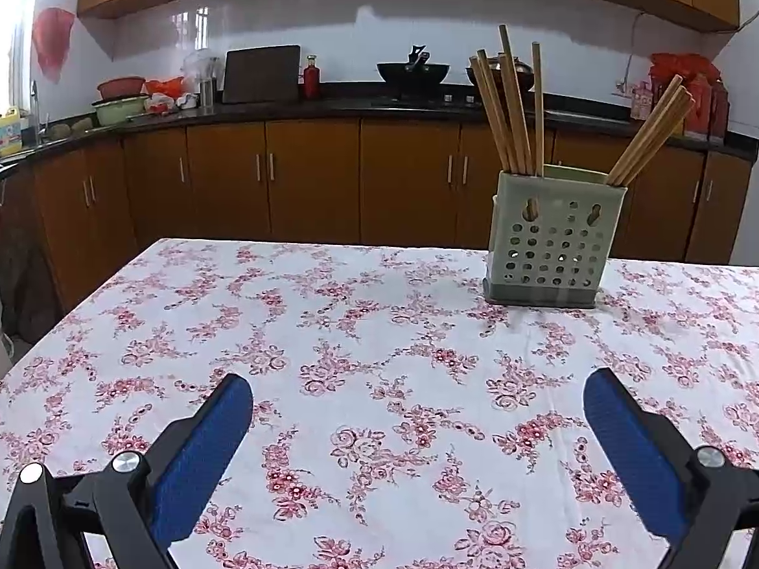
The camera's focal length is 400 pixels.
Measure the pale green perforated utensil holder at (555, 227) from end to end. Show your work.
Real size ~ 15.7 cm
Edges: (545, 306), (563, 166)
Apparent size = sqrt((563 - 545)**2 + (306 - 166)**2) = 141 px
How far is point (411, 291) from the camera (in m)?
0.44
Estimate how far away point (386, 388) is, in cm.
30.0
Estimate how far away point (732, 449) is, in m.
0.22
